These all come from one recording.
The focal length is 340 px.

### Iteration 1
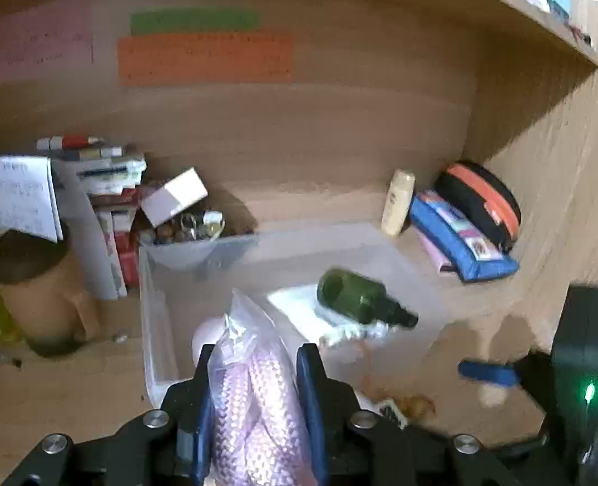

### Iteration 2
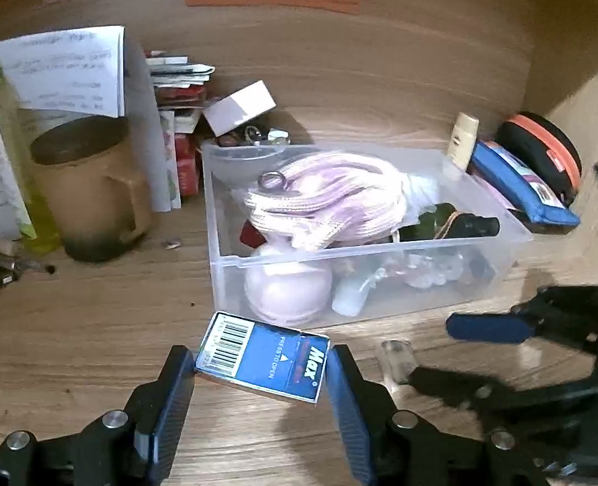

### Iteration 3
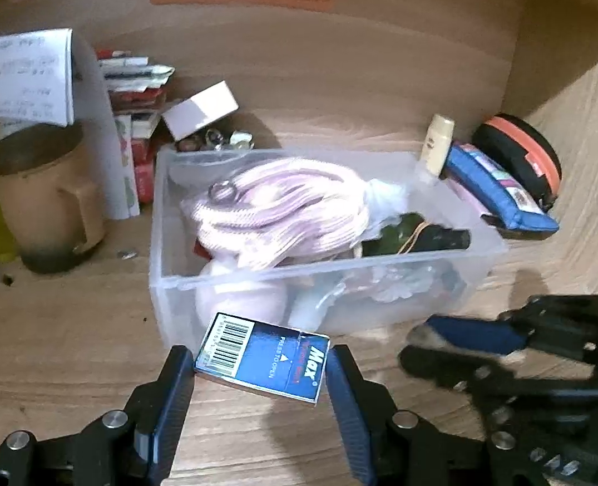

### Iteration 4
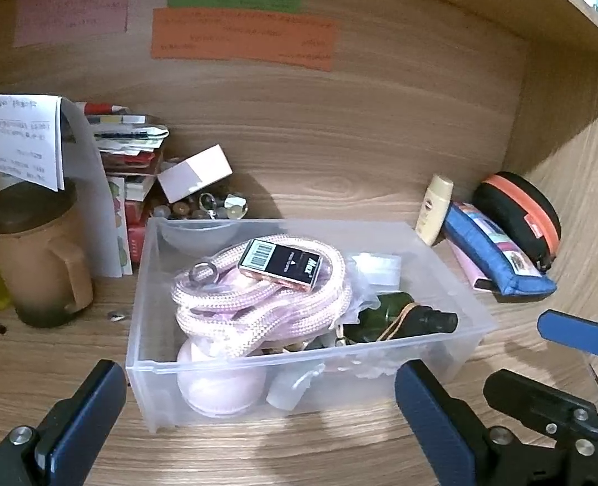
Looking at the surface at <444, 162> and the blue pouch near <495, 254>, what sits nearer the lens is the blue pouch near <495, 254>.
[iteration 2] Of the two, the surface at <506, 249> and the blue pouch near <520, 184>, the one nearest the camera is the surface at <506, 249>.
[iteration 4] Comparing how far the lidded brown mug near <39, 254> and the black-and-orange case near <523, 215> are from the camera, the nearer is the lidded brown mug.
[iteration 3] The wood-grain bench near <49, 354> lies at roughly 183 millimeters from the camera.
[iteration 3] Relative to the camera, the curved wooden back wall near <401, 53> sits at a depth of 392 millimeters.
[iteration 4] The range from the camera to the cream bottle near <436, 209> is 442 millimeters.
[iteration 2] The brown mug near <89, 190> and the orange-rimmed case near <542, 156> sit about 522 millimeters from each other.
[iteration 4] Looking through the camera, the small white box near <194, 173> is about 325 millimeters away.
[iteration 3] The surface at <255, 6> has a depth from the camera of 319 millimeters.
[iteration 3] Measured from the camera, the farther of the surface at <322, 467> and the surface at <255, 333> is the surface at <322, 467>.
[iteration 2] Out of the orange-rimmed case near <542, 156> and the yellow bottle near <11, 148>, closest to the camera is the yellow bottle.
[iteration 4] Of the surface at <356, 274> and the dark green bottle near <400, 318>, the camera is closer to the dark green bottle near <400, 318>.
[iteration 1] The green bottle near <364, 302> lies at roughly 279 millimeters from the camera.
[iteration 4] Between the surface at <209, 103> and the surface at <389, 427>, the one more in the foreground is the surface at <389, 427>.
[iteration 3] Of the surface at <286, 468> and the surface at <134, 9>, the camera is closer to the surface at <286, 468>.
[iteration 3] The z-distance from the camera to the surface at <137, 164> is 295 millimeters.
